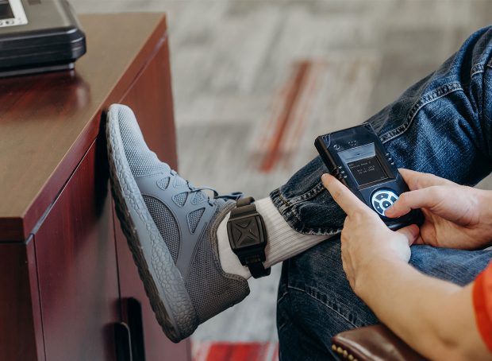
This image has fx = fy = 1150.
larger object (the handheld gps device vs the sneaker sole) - The sneaker sole
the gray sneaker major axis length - 0.28 metres
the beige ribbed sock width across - 0.08 metres
